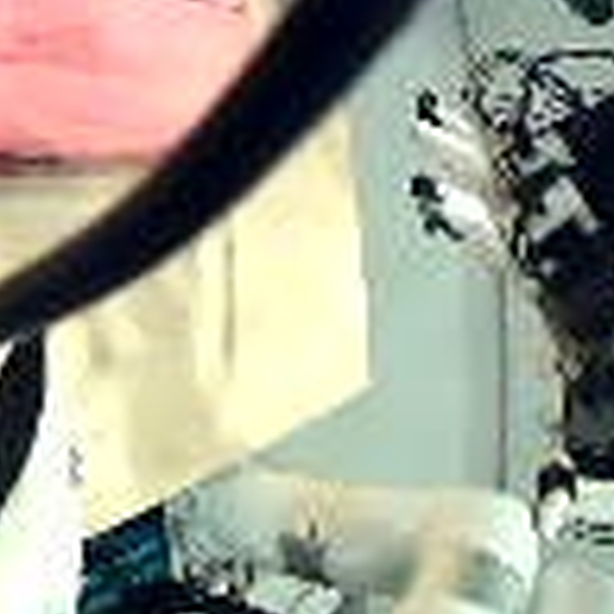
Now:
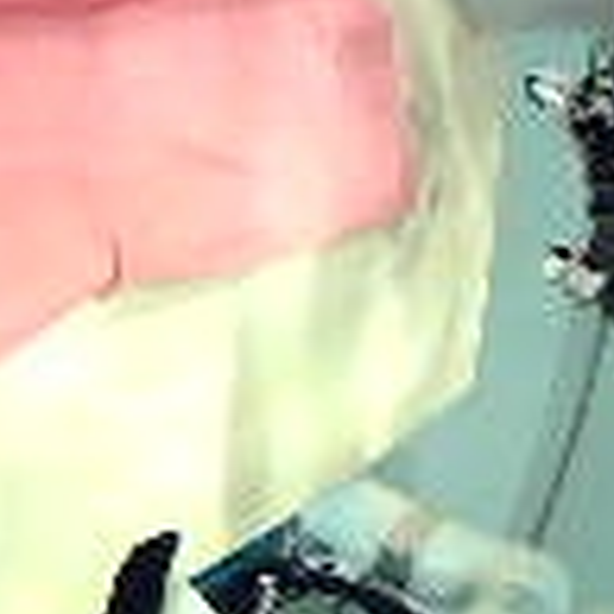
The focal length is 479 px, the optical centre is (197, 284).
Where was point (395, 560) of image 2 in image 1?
[304, 554]
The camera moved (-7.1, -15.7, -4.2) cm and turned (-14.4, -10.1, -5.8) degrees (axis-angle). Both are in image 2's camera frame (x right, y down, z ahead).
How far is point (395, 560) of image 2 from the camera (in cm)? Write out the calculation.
Match in image 1: (304, 554)
Lens distortion: too large to triangulate
Depth ≈ 43.8 cm
